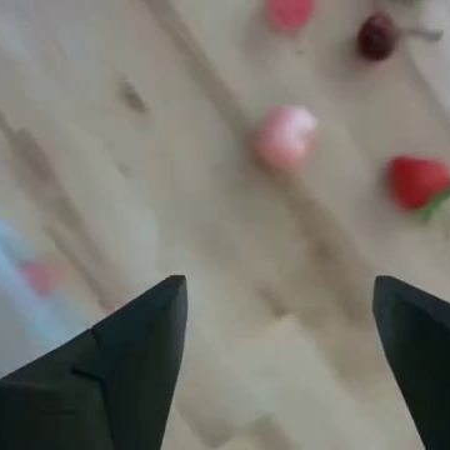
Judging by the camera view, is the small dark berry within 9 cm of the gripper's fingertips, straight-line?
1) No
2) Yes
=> 1
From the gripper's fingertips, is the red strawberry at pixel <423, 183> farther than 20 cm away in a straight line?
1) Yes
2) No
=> 2
